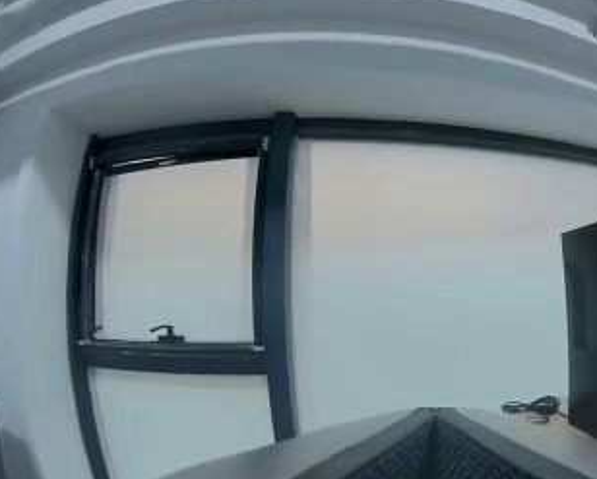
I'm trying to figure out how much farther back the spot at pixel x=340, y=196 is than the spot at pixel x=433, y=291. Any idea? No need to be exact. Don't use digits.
Fifteen centimetres.
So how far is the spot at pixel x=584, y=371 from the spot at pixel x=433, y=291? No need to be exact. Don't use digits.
Sixty-one centimetres.
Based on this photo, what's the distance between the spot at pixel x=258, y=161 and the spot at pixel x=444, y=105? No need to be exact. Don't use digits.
Seventy-two centimetres.
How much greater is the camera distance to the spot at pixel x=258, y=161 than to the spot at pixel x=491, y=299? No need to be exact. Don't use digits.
Twenty-five centimetres.
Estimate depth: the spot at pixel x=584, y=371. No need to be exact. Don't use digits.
Thirty-six centimetres.
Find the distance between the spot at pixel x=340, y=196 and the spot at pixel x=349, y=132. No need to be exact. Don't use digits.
Twenty-six centimetres.
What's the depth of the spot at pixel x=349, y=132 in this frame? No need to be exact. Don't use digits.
One hundred thirteen centimetres.
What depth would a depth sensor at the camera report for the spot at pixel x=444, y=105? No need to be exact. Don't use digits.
Ninety-four centimetres.
